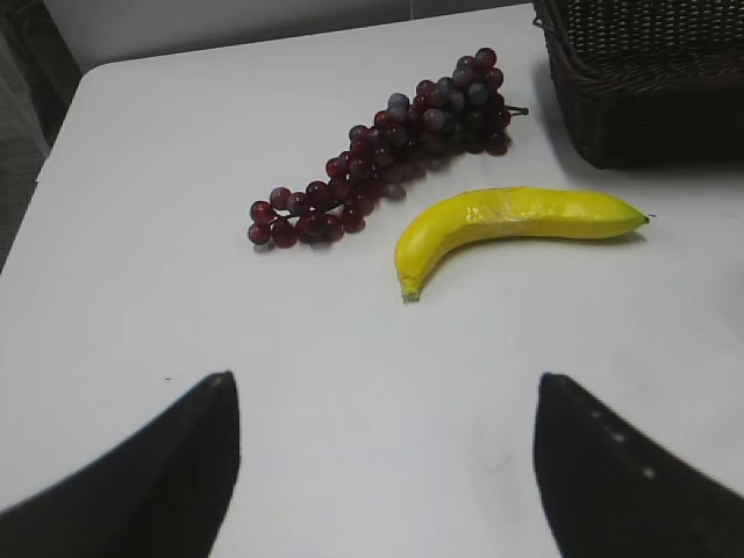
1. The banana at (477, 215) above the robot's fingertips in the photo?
Yes.
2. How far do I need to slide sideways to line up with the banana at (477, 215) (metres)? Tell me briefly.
That's 0.069 m right.
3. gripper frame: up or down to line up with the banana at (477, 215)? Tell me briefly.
Shift down.
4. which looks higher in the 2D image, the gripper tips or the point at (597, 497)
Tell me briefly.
In the 2D image, the gripper tips appear higher than the point at (597, 497).
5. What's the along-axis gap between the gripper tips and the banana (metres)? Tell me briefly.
0.282 m from the fingertips.
